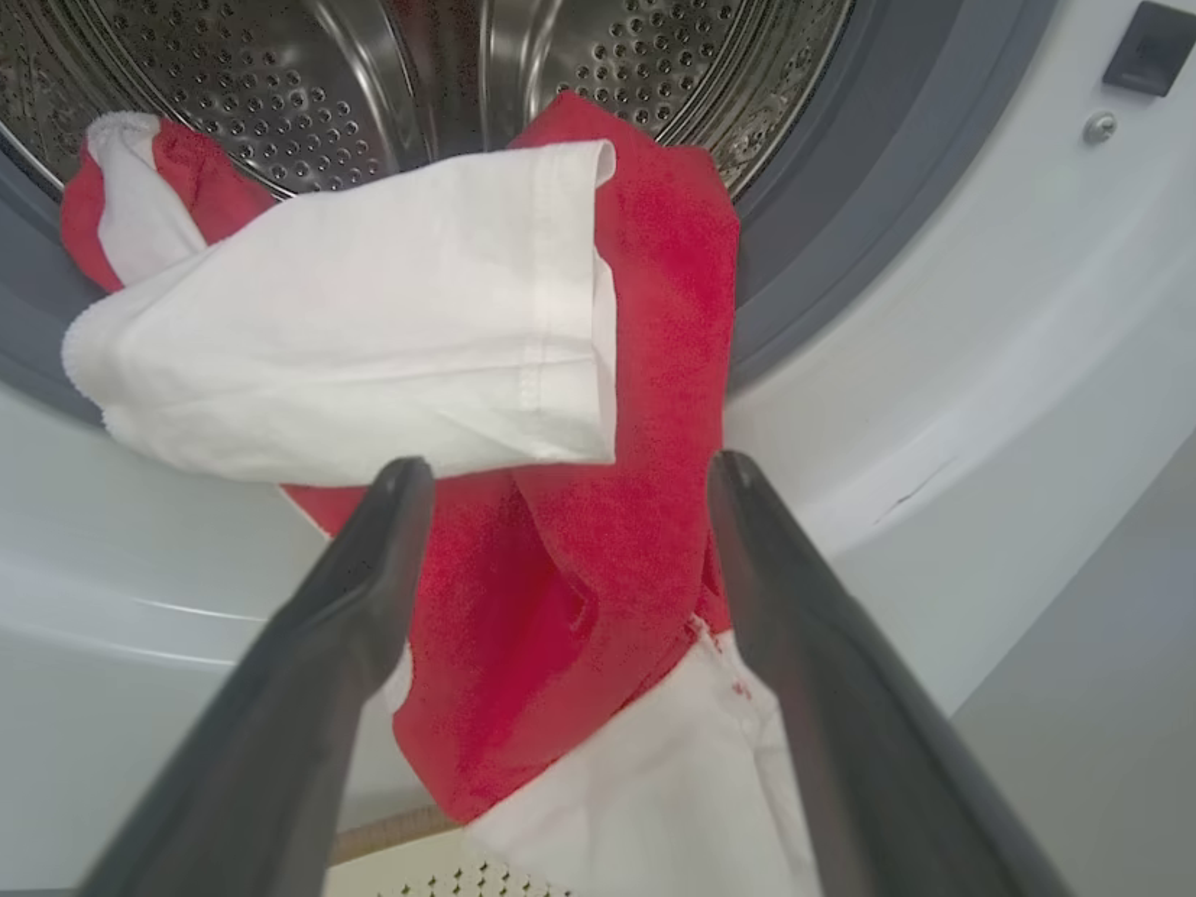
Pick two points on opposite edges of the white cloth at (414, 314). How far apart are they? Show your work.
Actual size ≈ 13.5 cm
Opposite edges: (75, 320), (613, 311)
Size in the image = √((613 - 75)² + (320 - 311)²) = 538 px
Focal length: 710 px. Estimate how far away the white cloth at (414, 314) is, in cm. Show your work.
Distance from the camera = focal length · actual size / size in the image = 710 · 13.5 / 538 = 17.8 cm
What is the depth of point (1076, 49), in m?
0.182
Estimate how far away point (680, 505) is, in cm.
19.5
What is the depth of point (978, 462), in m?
0.245
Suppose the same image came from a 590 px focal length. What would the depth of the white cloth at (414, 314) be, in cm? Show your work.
Distance from the camera = focal length · actual size / size in the image = 590 · 13.5 / 538 = 14.8 cm
